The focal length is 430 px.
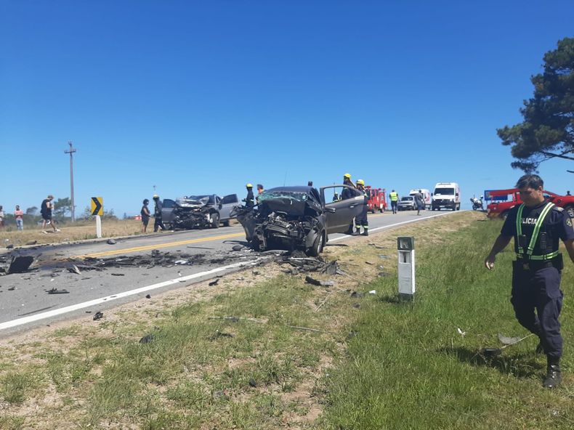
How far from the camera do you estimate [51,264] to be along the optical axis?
370 inches

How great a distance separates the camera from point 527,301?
4.10 meters

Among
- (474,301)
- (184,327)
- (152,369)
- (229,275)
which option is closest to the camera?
(152,369)

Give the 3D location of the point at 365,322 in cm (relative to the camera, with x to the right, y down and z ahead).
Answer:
(100, 136, 540)

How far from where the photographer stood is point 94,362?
378 cm

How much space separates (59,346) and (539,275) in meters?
4.60

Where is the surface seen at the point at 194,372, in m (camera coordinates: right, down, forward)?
(-0.82, 1.40, 3.78)

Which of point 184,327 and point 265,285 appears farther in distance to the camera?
point 265,285

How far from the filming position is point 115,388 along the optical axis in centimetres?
327

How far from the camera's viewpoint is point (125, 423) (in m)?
2.90

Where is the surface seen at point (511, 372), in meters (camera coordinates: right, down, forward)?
(2.05, 1.44, 3.89)

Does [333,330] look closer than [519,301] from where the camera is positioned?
No

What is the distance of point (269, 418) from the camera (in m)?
3.16

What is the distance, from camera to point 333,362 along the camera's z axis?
4246 millimetres

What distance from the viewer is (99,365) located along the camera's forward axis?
3.74m

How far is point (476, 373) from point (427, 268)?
5684 mm

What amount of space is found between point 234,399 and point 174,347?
1.03 m

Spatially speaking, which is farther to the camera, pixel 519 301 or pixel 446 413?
pixel 519 301

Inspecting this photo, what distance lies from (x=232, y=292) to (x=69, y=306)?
2.26 m

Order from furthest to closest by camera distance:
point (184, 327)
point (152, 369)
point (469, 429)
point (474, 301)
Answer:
point (474, 301) > point (184, 327) > point (152, 369) > point (469, 429)

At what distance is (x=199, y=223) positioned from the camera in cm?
2142

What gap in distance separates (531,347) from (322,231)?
6.25m

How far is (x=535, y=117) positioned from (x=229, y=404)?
3392 cm
